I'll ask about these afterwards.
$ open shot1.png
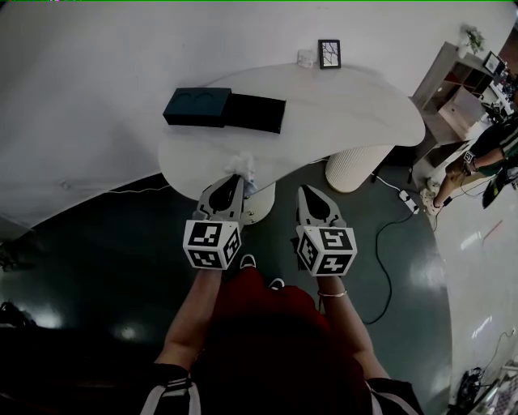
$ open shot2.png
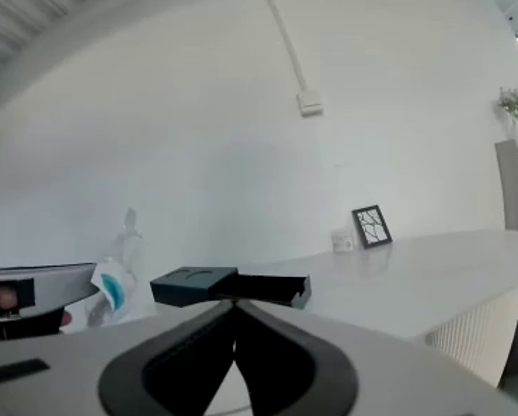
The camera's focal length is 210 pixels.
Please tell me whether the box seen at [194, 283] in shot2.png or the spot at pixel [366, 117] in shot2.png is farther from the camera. Between the spot at pixel [366, 117] in shot2.png and the box seen at [194, 283] in shot2.png, the one that lies farther from the camera is the spot at pixel [366, 117] in shot2.png.
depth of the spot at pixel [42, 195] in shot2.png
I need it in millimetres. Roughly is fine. The camera is separated from the spot at pixel [42, 195] in shot2.png by 808 millimeters.
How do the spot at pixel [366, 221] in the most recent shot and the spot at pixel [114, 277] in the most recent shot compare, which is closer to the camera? Of the spot at pixel [366, 221] in the most recent shot and the spot at pixel [114, 277] in the most recent shot, the one in front from the camera's view is the spot at pixel [114, 277] in the most recent shot.
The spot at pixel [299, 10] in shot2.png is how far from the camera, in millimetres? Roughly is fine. The depth of the spot at pixel [299, 10] in shot2.png is 765 millimeters.
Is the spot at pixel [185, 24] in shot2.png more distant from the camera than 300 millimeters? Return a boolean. true
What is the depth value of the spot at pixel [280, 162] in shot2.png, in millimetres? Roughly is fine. Looking through the camera, the spot at pixel [280, 162] in shot2.png is about 795 millimeters away.
